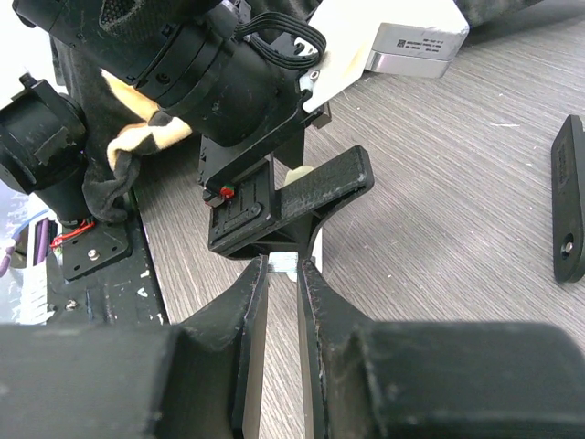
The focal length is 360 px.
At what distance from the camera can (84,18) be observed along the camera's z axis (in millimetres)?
136

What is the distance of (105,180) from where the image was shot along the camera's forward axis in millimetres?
366

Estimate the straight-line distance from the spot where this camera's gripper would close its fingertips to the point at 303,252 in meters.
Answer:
0.094

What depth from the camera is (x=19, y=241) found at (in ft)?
1.368

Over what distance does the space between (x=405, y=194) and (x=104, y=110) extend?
30.1 cm

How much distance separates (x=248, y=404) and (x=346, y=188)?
0.362 ft

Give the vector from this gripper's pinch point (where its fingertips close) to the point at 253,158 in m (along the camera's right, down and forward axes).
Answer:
(-0.016, -0.052, 0.042)

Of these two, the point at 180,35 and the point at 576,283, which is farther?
the point at 576,283

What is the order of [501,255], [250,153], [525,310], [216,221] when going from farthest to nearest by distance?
[501,255]
[525,310]
[216,221]
[250,153]

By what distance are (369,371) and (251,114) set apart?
165 mm

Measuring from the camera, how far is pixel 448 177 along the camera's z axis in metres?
0.333

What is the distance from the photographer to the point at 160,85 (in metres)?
0.162

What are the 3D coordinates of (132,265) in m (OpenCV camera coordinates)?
(-0.151, 0.041, 0.350)

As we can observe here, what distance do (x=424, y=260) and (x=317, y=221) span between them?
0.410 ft

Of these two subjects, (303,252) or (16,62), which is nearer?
(303,252)

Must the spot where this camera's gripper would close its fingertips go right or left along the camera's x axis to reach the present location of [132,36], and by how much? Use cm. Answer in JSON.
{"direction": "left", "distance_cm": 6.0}

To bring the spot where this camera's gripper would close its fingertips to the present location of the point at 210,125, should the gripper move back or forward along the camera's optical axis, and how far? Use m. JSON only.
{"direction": "forward", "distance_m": 0.035}

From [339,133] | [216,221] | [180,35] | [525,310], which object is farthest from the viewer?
[339,133]

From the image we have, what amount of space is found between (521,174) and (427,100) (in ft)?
0.491

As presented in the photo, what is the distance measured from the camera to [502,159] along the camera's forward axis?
0.332 metres

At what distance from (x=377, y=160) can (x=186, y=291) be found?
227mm

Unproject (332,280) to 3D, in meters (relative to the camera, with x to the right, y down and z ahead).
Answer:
(0.036, 0.046, 0.290)

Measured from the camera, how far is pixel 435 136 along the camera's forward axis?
374mm

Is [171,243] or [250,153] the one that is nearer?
[250,153]

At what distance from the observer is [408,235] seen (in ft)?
0.988

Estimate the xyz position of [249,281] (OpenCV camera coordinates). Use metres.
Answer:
(-0.012, 0.018, 0.114)

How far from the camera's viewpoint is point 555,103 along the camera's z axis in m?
0.364
